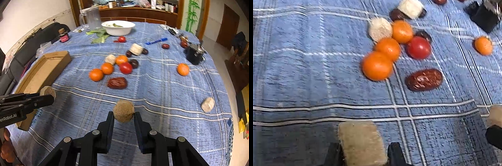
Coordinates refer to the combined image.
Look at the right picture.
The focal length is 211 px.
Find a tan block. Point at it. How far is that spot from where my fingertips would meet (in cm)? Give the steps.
Where the fingertips would meet: pixel (364, 148), depth ≈ 13.1 cm
Tan block: pixel (363, 149), depth ≈ 10.5 cm
Forward = object depth − fingertip depth = 10.5 − 13.1 = -2.6 cm
Right of the fingertips ≈ -0.1 cm
Down from the fingertips ≈ -0.6 cm
Straight-line distance = √(forward² + right² + down²) = √((-2.6)² + (-0.1)² + (-0.6)²) = 2.7 cm
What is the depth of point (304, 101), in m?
0.196
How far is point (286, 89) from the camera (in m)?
0.197
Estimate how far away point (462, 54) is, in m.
0.315
